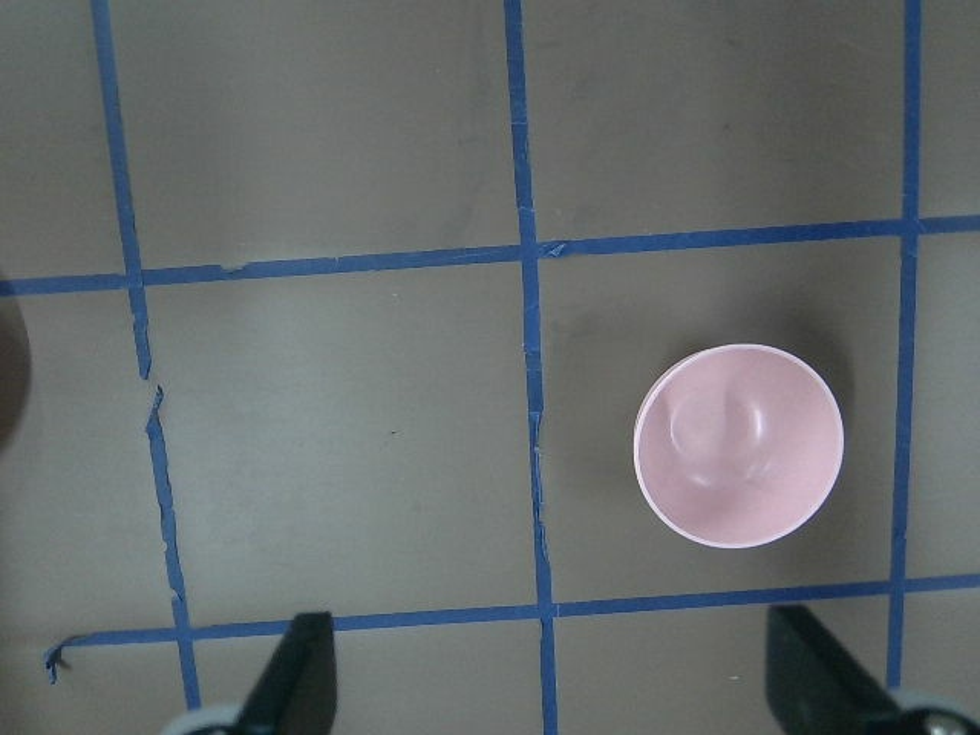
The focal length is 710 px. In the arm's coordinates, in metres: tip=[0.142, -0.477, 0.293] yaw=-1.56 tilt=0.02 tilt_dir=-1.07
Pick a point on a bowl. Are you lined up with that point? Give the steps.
Bowl: pixel (740, 427)
Spot straight below the gripper: (509, 416)
Gap right in the image ≈ 0.146 m
Gap up in the image ≈ -0.011 m
Image right, in the arm's axes = (cos(yaw), sin(yaw)) = (cos(-1.56), sin(-1.56)) = (0.011, -1.000)
Image up, in the arm's axes = (-sin(yaw), cos(yaw)) = (1.000, 0.011)
Move = gap right × image right + gap up × image up = 0.146 × (0.011, -1.000) + (-0.011) × (1.000, 0.011) = (-0.009, -0.146) m
Target = tip + move = (0.142, -0.477) + (-0.009, -0.146) = (0.133, -0.623) m
Distance to move = √((-0.009)² + (-0.146)²) = 0.146 m
Lined up (within 0.02 m)? 0.146 ≥ 0.02, so no
